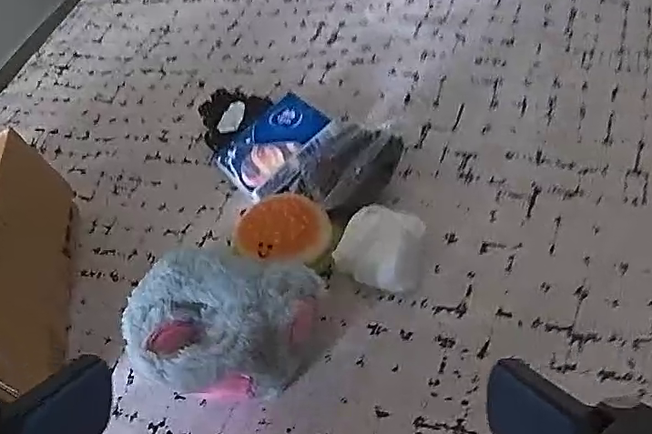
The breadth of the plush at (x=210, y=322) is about ninety-four millimetres.
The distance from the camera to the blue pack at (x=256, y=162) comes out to four hundred thirty-seven millimetres.
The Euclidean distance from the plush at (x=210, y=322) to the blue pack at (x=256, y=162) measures one hundred forty-six millimetres.
